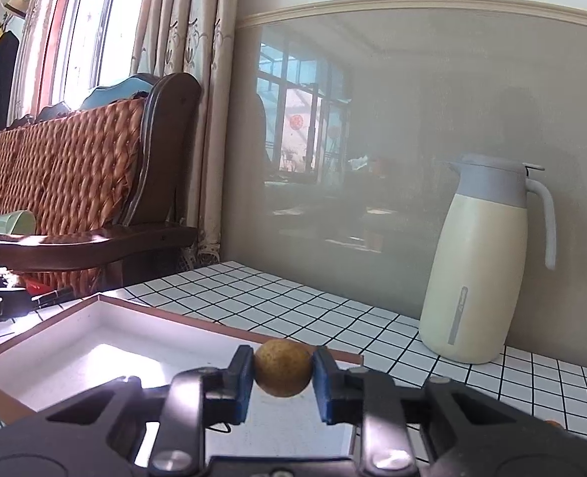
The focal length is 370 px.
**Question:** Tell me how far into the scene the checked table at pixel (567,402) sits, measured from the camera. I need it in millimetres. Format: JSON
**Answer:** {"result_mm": 340}

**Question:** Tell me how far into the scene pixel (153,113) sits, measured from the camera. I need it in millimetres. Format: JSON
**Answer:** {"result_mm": 682}

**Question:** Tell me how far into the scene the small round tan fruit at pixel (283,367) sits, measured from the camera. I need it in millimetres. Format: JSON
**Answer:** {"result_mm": 122}

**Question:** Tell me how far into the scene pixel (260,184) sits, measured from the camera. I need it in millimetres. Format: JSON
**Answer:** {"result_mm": 769}

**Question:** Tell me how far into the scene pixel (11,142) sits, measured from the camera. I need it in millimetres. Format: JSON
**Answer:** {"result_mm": 1290}

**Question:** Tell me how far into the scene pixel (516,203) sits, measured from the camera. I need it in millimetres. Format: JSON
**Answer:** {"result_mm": 406}

